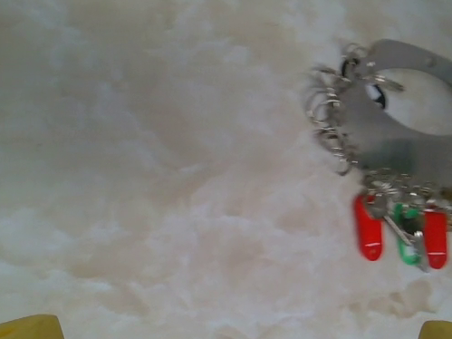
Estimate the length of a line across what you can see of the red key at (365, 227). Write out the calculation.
Physical size ≈ 1.8 cm
Edge pixels: (357, 229), (381, 226)
Size in the image = √((381 - 357)² + (229 - 226)²) = 24 px
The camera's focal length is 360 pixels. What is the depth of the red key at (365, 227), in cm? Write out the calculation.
Distance = focal length · physical size / size in the image = 360 · 1.8 / 24 = 27.0 cm
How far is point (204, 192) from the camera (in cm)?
22.4
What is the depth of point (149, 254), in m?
0.21
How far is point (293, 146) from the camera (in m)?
0.25
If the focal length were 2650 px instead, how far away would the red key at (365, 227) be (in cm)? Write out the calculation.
Distance = focal length · physical size / size in the image = 2650 · 1.8 / 24 = 198.8 cm
